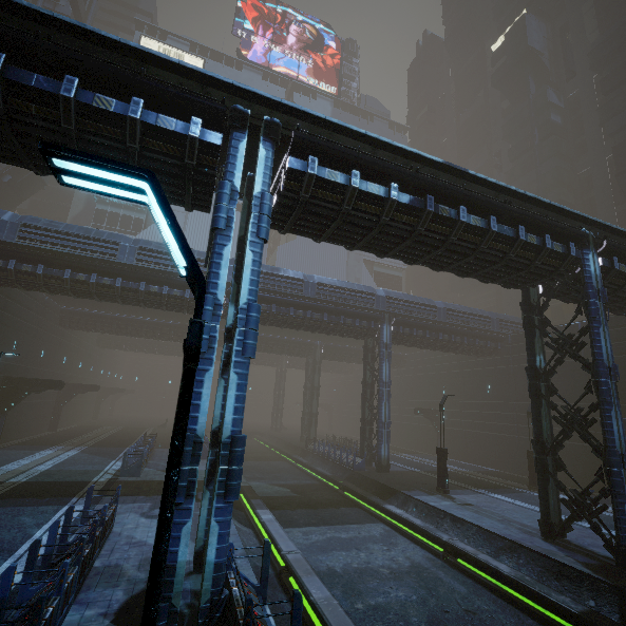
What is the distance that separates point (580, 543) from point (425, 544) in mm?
5754

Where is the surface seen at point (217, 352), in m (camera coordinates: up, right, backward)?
(-6.00, -14.42, -51.46)

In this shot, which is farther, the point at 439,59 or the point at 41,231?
the point at 439,59

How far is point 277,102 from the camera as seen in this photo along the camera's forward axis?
29.7ft

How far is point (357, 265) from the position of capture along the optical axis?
57592 millimetres

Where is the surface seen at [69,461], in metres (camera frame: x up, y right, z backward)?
(-9.26, -15.12, -20.94)

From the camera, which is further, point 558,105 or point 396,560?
point 558,105

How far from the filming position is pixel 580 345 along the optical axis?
13586 millimetres

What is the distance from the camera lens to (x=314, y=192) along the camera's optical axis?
9.83 meters

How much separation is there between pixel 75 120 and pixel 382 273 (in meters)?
54.9

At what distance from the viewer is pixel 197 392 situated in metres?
7.23

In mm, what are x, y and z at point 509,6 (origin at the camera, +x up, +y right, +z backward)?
(49355, 31751, -55165)

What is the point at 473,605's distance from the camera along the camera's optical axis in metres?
10.0

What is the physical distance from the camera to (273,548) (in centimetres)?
1252

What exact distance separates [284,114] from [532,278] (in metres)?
11.7

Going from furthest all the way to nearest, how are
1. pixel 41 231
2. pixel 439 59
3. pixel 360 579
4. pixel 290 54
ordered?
pixel 439 59
pixel 290 54
pixel 41 231
pixel 360 579

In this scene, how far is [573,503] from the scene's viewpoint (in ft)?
40.1

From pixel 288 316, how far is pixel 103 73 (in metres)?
17.8

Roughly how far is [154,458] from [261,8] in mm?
76229

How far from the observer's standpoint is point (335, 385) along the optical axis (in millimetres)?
64905

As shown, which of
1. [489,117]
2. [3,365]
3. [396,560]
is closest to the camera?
[396,560]

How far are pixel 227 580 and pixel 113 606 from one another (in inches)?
96.3
